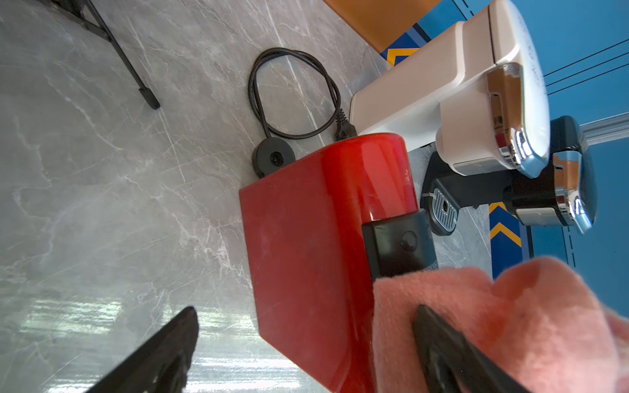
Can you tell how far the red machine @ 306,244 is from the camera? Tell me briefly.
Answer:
Roughly 18.4 cm.
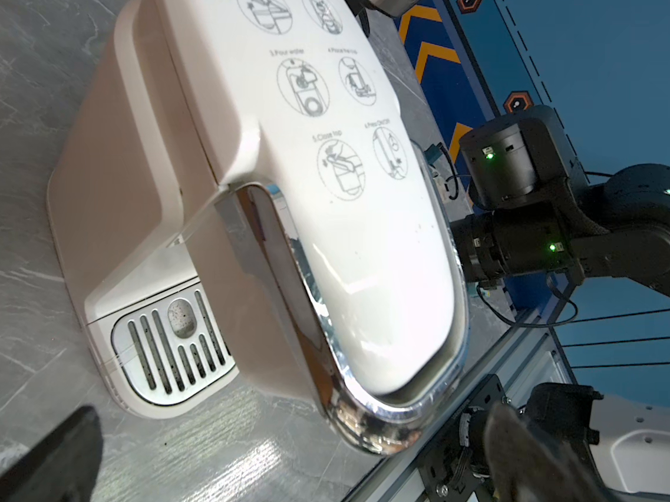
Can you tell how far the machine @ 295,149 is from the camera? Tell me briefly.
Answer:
Roughly 13.4 cm.
